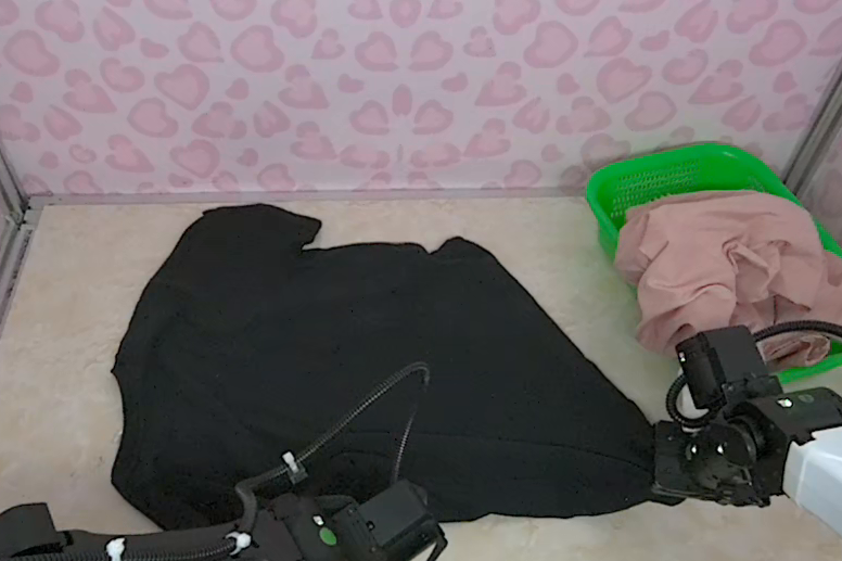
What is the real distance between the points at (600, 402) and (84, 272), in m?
0.723
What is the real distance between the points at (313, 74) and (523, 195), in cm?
37.8
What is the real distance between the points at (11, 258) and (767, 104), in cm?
111.3
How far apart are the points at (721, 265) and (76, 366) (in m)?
0.794
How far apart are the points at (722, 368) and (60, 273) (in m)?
0.873
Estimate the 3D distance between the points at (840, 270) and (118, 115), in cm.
97.4
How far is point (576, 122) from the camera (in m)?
1.171
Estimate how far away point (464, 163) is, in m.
1.223
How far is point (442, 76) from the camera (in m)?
1.108
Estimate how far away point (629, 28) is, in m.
1.062
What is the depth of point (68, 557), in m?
0.467
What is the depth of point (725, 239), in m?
0.913
